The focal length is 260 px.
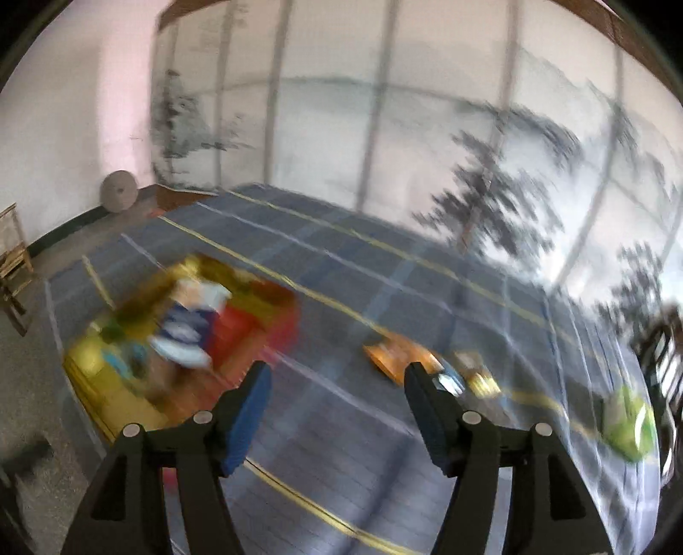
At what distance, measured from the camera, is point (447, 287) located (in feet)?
1.38

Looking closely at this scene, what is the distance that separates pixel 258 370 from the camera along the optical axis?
100mm

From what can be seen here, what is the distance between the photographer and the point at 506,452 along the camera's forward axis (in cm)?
5.7

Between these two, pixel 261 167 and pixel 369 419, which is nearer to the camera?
pixel 369 419

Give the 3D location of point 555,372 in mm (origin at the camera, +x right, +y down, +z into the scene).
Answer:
(327, 116, 277)

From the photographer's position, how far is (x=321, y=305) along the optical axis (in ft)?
1.13

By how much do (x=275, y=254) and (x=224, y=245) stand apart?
0.326 feet

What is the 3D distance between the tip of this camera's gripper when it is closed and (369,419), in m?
0.13

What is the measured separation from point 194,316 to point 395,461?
240mm

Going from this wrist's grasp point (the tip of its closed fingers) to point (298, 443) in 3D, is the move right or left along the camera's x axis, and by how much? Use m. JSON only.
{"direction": "left", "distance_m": 0.033}

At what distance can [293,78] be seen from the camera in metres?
0.86

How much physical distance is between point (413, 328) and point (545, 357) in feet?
0.77

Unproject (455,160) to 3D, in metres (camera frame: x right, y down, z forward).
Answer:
(0.436, -0.495, 0.798)

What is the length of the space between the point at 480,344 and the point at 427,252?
25.3cm

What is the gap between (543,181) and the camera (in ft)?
2.17

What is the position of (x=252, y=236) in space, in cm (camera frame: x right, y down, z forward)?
(-15.7, -11.1, 46.8)

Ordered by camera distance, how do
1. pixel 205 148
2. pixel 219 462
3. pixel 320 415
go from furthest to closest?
1. pixel 205 148
2. pixel 320 415
3. pixel 219 462

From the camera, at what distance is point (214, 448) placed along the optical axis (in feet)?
0.20

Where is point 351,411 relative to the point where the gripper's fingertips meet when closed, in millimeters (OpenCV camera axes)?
(13, 72, 99)

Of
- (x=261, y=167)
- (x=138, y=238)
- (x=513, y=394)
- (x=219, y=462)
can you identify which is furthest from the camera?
(x=261, y=167)

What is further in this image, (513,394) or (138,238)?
(138,238)

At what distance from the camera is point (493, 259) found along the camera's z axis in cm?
91.2

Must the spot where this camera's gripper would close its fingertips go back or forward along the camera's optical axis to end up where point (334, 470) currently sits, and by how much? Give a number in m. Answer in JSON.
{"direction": "forward", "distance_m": 0.052}

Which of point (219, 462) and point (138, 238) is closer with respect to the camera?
point (219, 462)

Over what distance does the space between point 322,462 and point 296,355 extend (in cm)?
11.9

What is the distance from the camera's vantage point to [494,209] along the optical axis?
2.664ft

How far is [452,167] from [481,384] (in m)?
0.85
